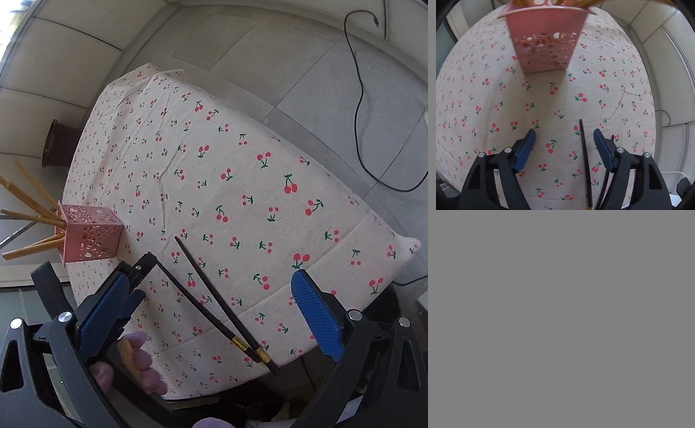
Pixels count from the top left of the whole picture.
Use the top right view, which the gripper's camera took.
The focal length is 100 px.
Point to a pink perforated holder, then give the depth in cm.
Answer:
(544, 43), 8.6 cm

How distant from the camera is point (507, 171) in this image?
0.050 metres

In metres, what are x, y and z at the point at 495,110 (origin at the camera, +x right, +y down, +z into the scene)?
(-0.098, 0.008, 0.115)

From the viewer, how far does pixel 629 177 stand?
12.5cm

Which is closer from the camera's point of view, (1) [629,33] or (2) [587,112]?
(2) [587,112]

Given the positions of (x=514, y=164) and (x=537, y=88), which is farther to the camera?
(x=537, y=88)

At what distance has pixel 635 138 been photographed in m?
0.145

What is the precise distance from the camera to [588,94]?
14.5 cm

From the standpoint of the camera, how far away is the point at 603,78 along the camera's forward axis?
0.158 m

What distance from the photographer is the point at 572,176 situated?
114 mm

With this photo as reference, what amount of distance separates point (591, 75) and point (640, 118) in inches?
5.06

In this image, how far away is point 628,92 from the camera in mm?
163

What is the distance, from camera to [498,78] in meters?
0.125

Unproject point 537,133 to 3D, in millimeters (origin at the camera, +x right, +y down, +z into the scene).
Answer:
(-35, 36, 120)

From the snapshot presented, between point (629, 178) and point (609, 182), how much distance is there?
0.055 metres

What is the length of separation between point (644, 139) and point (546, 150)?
18.8cm

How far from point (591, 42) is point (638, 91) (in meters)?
0.144

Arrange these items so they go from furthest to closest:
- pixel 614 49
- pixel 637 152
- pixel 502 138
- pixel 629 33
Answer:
pixel 629 33
pixel 614 49
pixel 637 152
pixel 502 138

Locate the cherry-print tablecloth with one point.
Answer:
[484, 97]
